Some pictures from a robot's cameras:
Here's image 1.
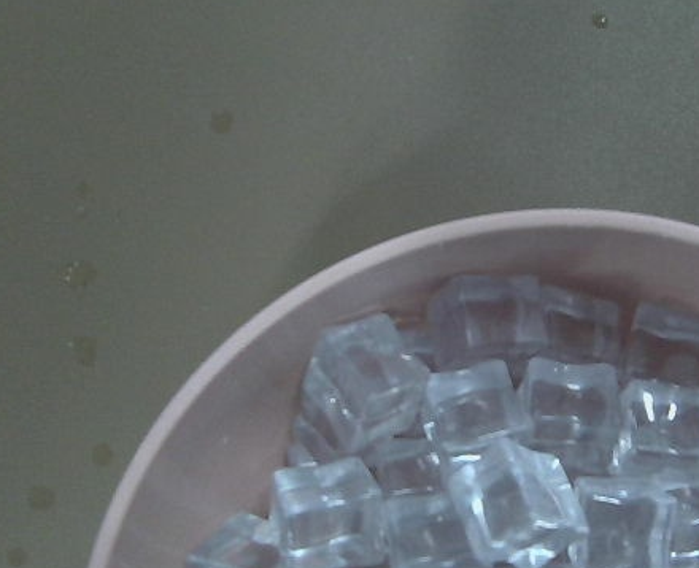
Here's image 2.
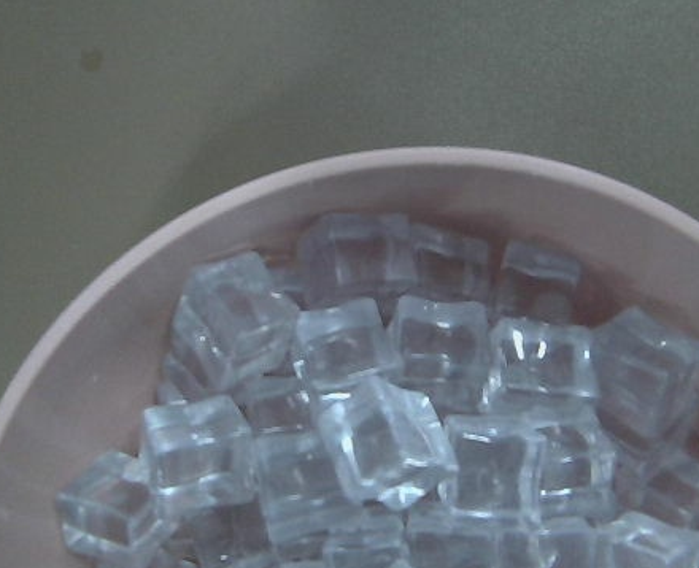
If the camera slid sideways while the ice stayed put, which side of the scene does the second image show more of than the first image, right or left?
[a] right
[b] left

[a]

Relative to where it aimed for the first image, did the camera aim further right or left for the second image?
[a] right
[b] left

[a]

